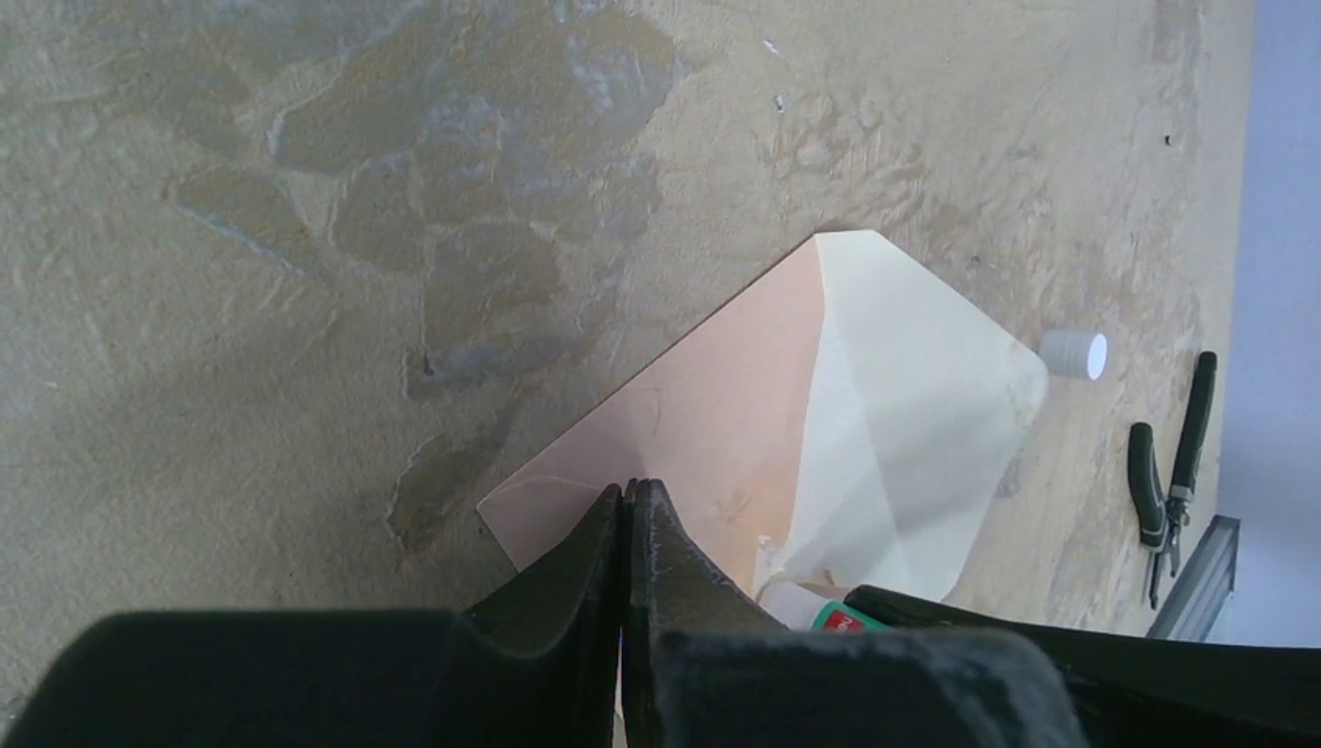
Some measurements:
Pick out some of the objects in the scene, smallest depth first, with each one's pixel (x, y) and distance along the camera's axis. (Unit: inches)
1. white envelope: [849, 418]; 8.1 in
2. white bottle cap: [1070, 354]; 11.0 in
3. black-handled pliers: [1162, 516]; 16.4 in

